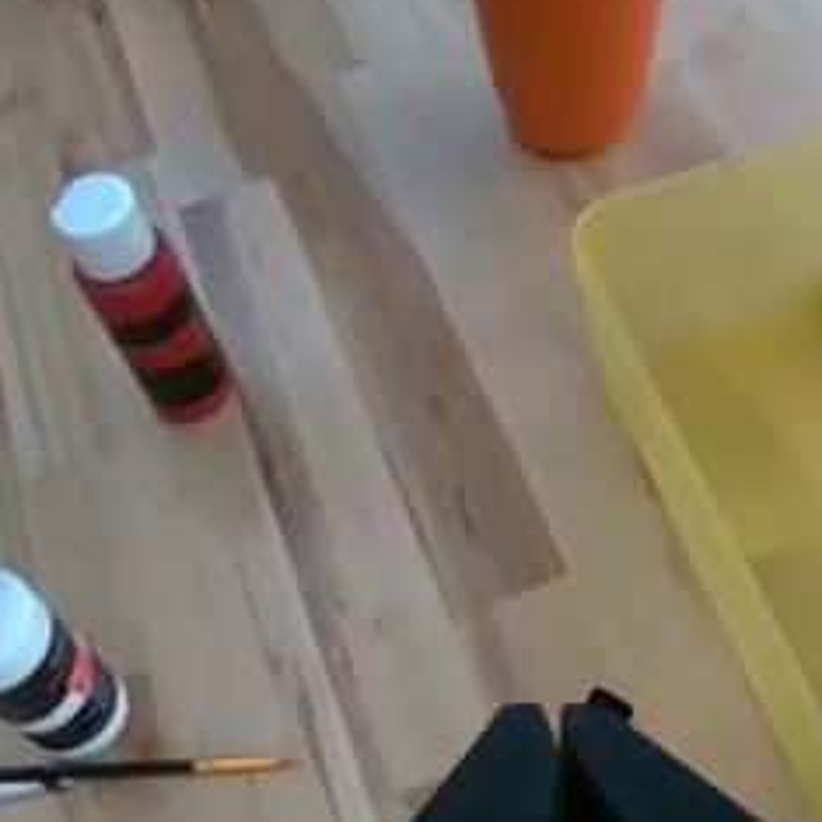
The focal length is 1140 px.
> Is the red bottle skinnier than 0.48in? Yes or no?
No
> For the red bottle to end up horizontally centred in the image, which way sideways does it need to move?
right
